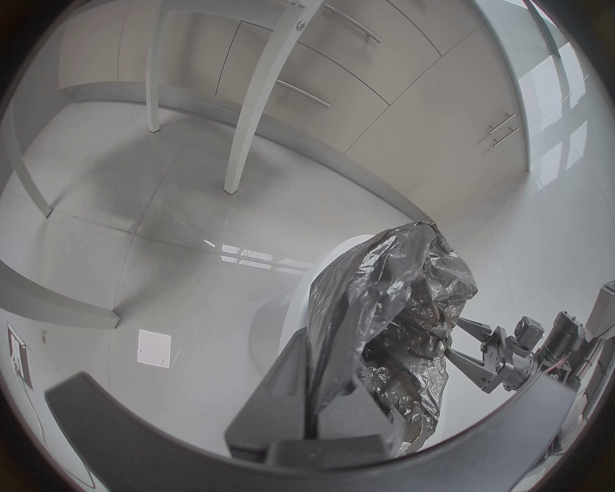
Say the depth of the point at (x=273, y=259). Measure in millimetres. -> 368
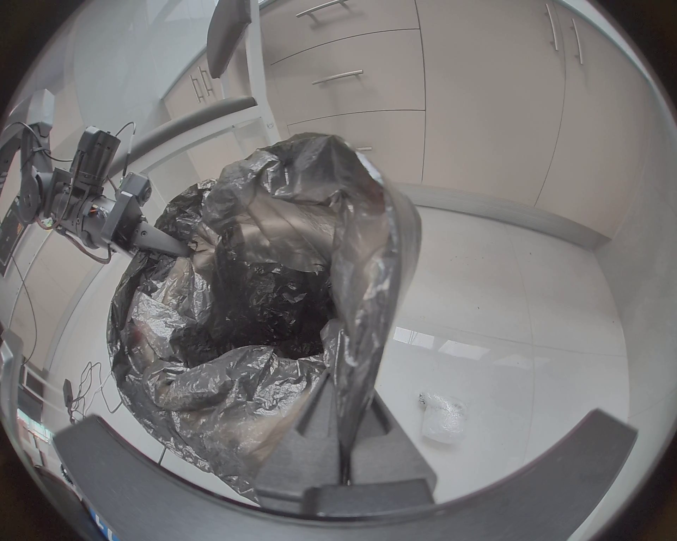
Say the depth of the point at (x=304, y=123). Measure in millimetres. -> 501
